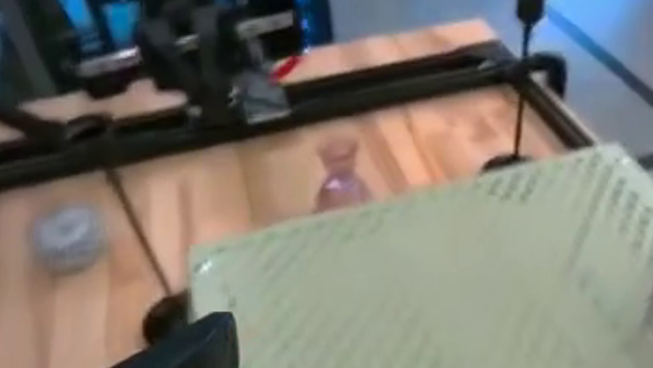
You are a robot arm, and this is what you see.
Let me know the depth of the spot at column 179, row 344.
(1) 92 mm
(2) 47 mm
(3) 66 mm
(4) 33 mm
1
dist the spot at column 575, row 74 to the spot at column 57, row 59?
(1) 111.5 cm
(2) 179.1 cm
2
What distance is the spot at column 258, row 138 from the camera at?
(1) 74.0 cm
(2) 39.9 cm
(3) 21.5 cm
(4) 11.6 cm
1
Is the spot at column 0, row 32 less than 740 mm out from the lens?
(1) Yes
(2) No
2
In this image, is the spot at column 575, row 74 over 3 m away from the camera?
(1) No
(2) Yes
1
